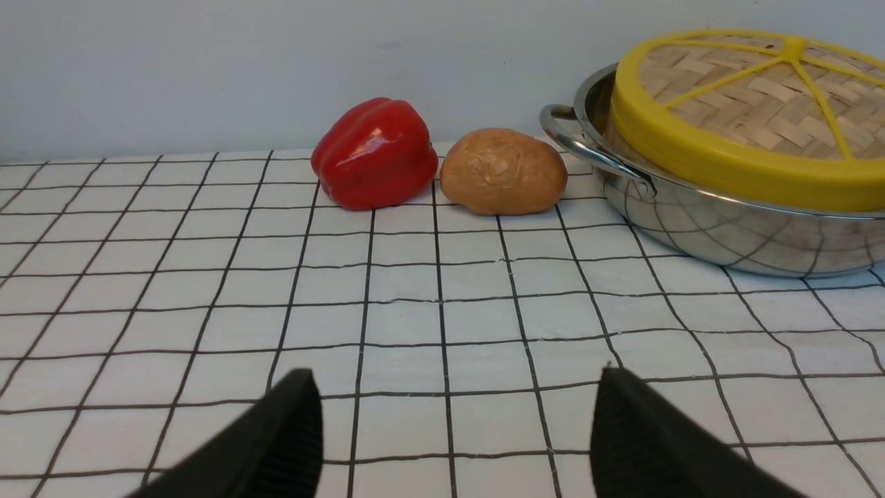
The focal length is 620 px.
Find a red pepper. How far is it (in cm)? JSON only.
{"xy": [375, 153], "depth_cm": 45.0}
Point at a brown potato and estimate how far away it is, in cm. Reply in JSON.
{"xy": [503, 171], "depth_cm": 43.3}
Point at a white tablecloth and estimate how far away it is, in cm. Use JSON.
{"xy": [442, 319], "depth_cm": 37.8}
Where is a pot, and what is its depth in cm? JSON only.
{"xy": [691, 214], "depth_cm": 39.9}
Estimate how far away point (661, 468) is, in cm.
8.7
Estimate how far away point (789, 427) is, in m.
0.312
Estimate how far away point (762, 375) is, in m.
0.339
